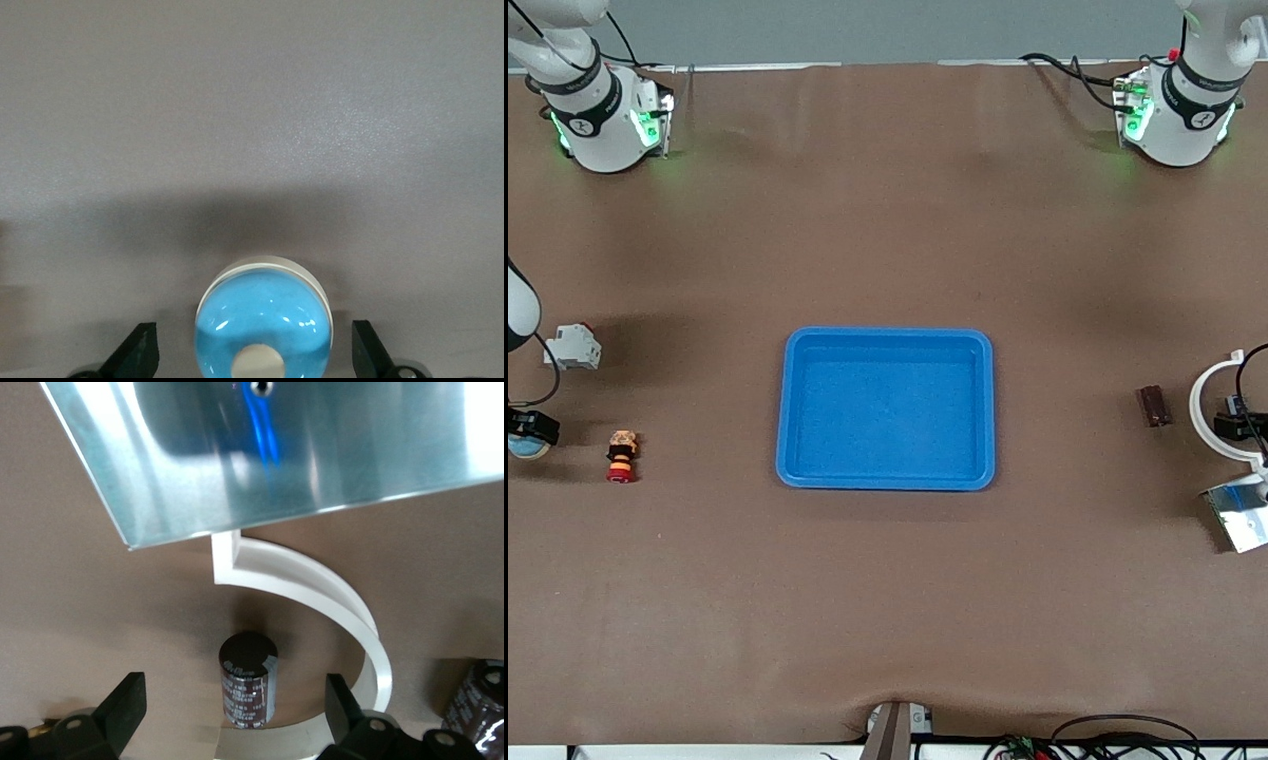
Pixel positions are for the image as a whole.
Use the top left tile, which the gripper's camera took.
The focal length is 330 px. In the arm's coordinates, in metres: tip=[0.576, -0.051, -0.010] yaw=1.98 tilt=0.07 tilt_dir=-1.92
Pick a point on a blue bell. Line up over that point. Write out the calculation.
Blue bell: pixel (264, 335)
Going straight down, the gripper lands at: (254, 327)
Gap right in the image ≈ 0.008 m
Gap up in the image ≈ 0.014 m (as if seen from straight overhead; perspective puts the point's pixel below the landing spot)
Image right, in the arm's axes = (cos(yaw), sin(yaw)) = (cos(1.98), sin(1.98)) = (-0.398, 0.917)
Image up, in the arm's axes = (-sin(yaw), cos(yaw)) = (-0.917, -0.398)
Move = gap right · image right + gap up · image up = 0.008 · (-0.398, 0.917) + 0.014 · (-0.917, -0.398) = (-0.016, 0.002) m
Goal = tip + move = (0.576, -0.051) + (-0.016, 0.002) = (0.560, -0.049) m
Distance to move = √((-0.016)² + 0.002²) = 0.016 m
Lined up to begin with (within 0.02 m)? 0.016 < 0.02, so yes
